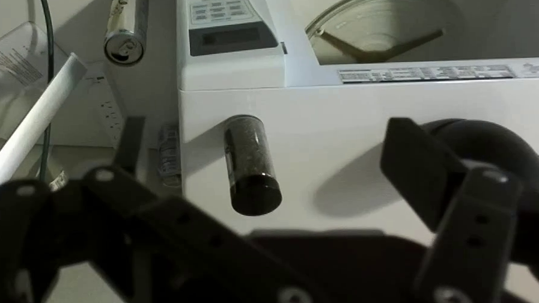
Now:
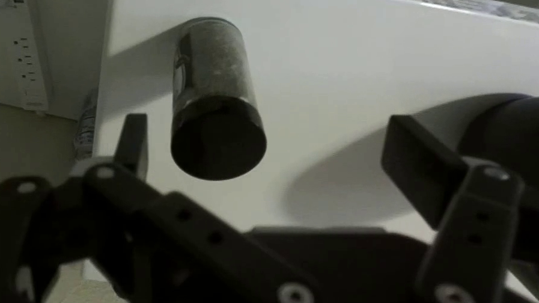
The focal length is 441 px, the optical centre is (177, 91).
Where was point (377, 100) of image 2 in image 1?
[357, 139]
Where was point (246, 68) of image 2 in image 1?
[265, 149]
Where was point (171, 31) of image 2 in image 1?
[218, 126]
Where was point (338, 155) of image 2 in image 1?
[342, 171]
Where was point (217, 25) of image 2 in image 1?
[245, 121]
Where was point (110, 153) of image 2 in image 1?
[194, 194]
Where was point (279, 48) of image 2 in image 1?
[285, 122]
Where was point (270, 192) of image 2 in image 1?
[303, 200]
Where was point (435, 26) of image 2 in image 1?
[380, 94]
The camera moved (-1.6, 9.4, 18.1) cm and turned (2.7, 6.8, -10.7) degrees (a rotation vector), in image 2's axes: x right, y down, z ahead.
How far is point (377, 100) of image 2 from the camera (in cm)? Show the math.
Match in image 1: (357, 139)
Lens distortion: small
Corrected for the turn = (357, 139) rotated by (-2.7, -6.8, 10.7) degrees = (287, 185)
Parallax in x = 287 - 377 = -90 px
Pixels from centre = 287 - 177 = 110 px
Depth = (focal length × move right - pixels from centre × move ahead) / parallax = (441 × (-1.6) - 110 × 18.1) / (-90) = (-705.6 - 1991) / (-90) = -2696.6 / (-90) = 30.0 cm
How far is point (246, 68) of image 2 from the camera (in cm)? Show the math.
Match in image 1: (265, 149)
Lens distortion: small
Corrected for the turn = (265, 149) rotated by (-2.7, -6.8, 10.7) degrees = (198, 180)
Parallax in y = 180 - 68 = 112 px
Pixels from centre = 180 - 91 = 89 px
Depth = (focal length × move down - pixels from centre × move ahead) / parallax = (441 × 9.4 - 89 × 18.1) / 112 = (4145.4 - 1610.9) / 112 = 2534.5 / 112 = 22.6 cm
